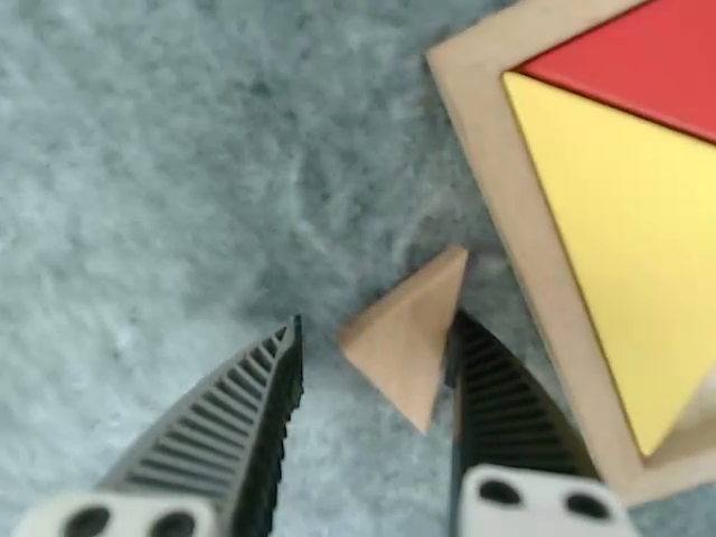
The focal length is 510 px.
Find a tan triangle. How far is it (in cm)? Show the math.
Pixel: (405, 337)
Endpoints: (354, 320), (446, 339)
Size in the image = sqrt((446 - 354)^2 + (339 - 320)^2) = 94 px
Real size ≈ 2.0 cm
Distance from the camera = focal length * real size / size in the image = 510 * 2.0 / 94 = 10.9 cm
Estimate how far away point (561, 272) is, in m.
0.097
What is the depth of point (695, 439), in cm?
11.3
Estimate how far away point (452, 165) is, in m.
0.097
